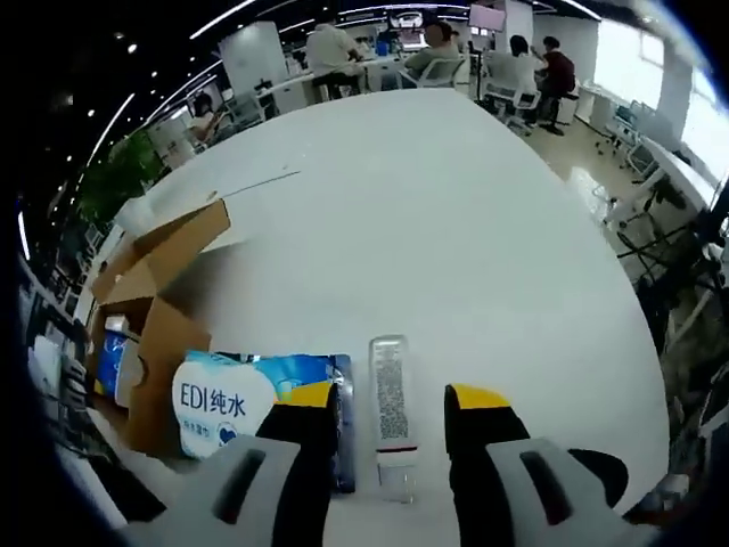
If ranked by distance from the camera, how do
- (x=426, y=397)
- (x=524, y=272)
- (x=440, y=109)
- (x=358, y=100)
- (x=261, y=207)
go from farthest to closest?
1. (x=358, y=100)
2. (x=440, y=109)
3. (x=261, y=207)
4. (x=524, y=272)
5. (x=426, y=397)

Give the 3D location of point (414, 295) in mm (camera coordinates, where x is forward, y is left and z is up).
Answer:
(224, -28, -16)

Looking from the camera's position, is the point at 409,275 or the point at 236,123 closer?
the point at 409,275

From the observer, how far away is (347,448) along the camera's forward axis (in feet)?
0.465

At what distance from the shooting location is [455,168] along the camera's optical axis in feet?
1.108

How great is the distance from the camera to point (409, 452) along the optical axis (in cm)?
11.7

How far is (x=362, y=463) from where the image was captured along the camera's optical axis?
0.144 meters

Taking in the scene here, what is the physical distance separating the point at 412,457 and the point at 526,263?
21.2cm

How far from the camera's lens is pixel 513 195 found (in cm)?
28.7

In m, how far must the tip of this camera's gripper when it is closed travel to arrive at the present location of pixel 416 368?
0.061

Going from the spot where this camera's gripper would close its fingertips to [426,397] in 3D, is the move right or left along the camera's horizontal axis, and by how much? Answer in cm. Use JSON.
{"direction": "right", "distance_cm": 2.2}

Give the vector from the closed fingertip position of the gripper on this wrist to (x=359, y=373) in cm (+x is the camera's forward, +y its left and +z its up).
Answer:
(6.1, 3.1, -2.3)

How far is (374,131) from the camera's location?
46.7cm

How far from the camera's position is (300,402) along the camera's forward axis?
0.085 m

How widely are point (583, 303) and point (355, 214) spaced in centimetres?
29.1

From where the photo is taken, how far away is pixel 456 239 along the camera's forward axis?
0.834ft

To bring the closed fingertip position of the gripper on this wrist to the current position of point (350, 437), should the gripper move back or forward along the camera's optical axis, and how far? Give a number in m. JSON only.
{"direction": "forward", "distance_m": 0.023}

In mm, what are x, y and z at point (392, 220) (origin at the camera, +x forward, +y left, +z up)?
(284, -11, 70)

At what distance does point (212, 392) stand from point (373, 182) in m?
0.326

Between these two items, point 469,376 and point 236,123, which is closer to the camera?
point 469,376

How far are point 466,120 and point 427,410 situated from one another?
59.8 cm

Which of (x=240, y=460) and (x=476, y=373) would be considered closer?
(x=240, y=460)

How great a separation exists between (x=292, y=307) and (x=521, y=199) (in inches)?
12.55

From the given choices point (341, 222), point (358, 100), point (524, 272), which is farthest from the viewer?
point (358, 100)

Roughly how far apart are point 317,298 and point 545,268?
0.799ft

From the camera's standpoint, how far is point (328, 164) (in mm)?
399

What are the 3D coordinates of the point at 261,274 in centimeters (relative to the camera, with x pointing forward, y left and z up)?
(27.0, 15.1, 0.6)
